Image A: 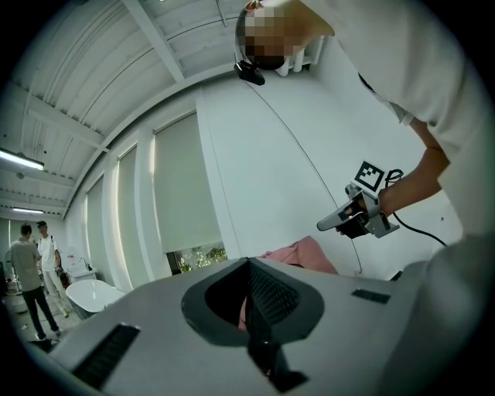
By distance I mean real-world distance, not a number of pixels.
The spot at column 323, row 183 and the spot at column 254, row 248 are 0.72 m apart.
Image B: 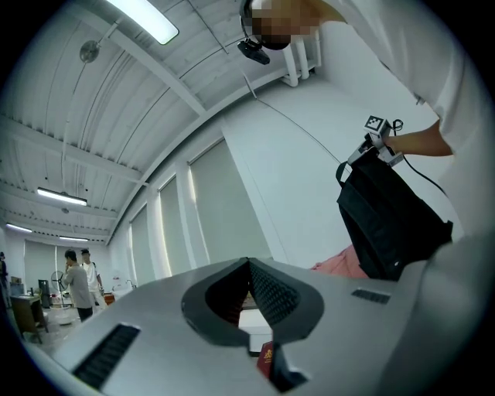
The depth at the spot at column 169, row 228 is 1.71 m.
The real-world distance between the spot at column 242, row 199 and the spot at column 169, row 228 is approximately 1.40 m.
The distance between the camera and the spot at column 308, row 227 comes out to 0.79 m.
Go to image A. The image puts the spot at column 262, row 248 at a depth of 0.79 m.
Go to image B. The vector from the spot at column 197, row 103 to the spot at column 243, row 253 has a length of 1.83 m.
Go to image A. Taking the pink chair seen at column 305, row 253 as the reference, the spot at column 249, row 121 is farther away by 0.30 m.
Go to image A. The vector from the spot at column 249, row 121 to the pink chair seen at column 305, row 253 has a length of 1.15 m.
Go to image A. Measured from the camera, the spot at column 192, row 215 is 1.08 m away.
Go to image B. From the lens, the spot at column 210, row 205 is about 1.43 m away.
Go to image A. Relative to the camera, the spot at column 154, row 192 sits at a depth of 1.18 m.
